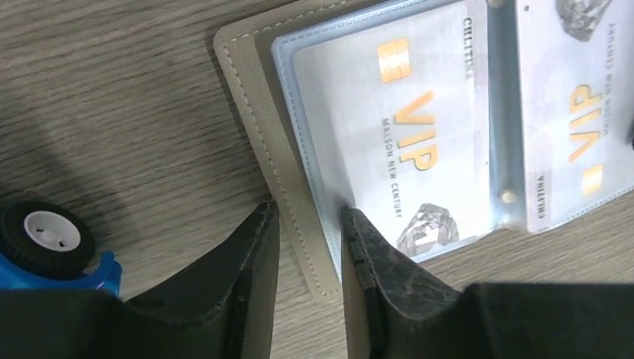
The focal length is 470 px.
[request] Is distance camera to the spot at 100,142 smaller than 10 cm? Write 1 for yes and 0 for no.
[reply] 0
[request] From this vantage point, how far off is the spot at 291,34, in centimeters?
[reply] 12 cm.
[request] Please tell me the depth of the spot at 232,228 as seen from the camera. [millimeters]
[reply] 154 mm.
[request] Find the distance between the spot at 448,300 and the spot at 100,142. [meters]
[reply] 0.10 m.
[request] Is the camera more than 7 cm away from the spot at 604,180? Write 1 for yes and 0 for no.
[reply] 1
